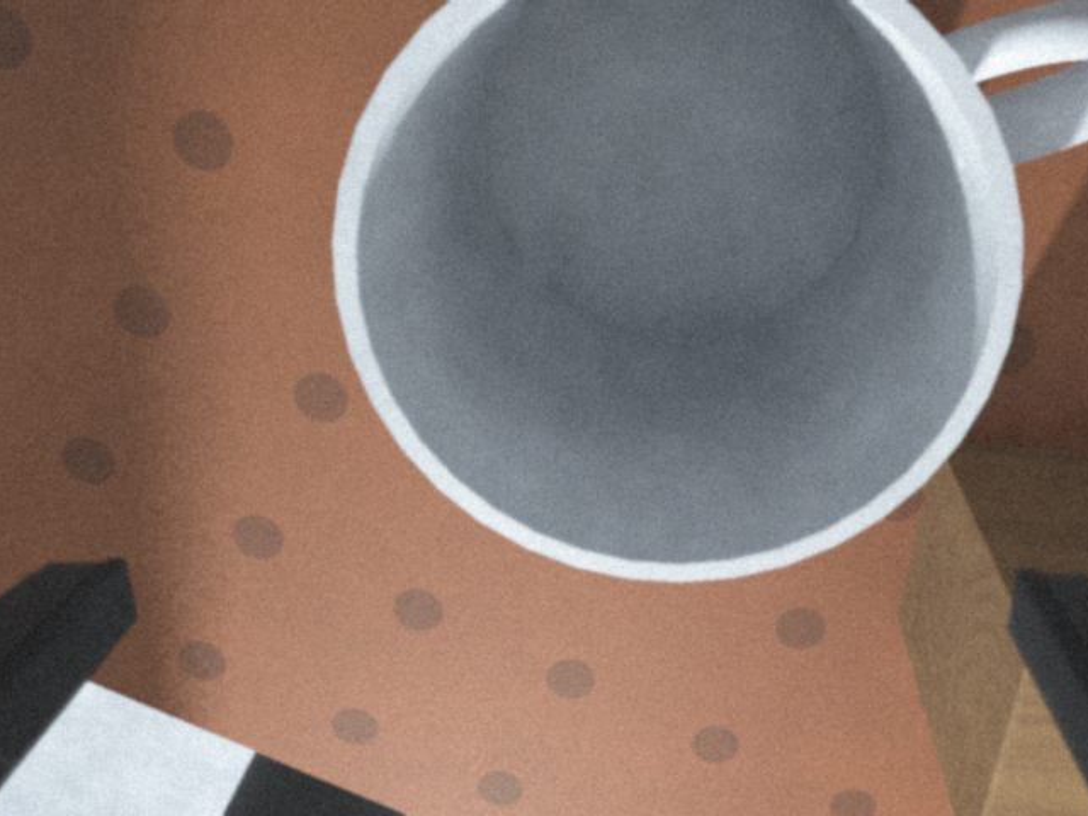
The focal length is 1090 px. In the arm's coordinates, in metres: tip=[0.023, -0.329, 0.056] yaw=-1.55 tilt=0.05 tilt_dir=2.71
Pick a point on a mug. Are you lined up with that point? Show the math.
Mug: at (706, 257)
Spot straight below the gripper: (632, 248)
Gap right in the image ~ 0.016 m
Gap up in the image ~ -0.001 m
Image right, in the arm's axes = (cos(yaw), sin(yaw)) = (cos(-1.55), sin(-1.55)) = (0.021, -1.000)
Image up, in the arm's axes = (-sin(yaw), cos(yaw)) = (1.000, 0.021)
Move = gap right * image right + gap up * image up = 0.016 * (0.021, -1.000) + (-0.001) * (1.000, 0.021) = (-0.001, -0.016) m
Goal = tip + move = (0.023, -0.329) + (-0.001, -0.016) = (0.022, -0.345) m
Length of the move = sqrt((-0.001)**2 + (-0.016)**2) = 0.016 m
Lined up (within 0.02 m)? 0.016 < 0.02, so yes
